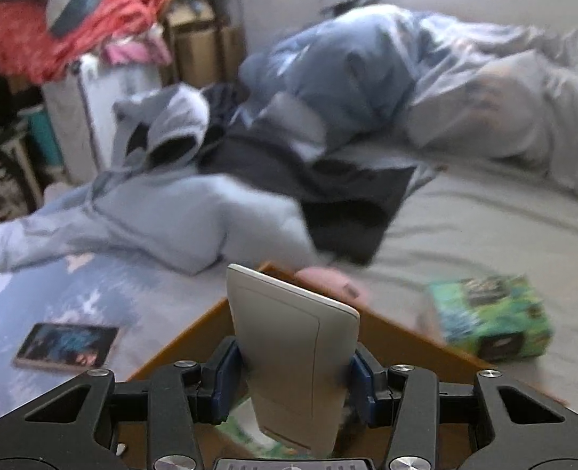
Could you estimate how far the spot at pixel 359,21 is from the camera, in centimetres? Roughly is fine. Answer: around 58 centimetres
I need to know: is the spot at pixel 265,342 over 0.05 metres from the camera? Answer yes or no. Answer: yes
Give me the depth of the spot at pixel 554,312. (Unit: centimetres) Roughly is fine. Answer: around 35 centimetres
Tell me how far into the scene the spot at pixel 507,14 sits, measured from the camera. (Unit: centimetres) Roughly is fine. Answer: around 62 centimetres
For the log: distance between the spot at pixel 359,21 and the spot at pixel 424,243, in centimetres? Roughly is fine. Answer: around 38 centimetres
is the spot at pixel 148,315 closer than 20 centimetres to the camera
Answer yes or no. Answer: no
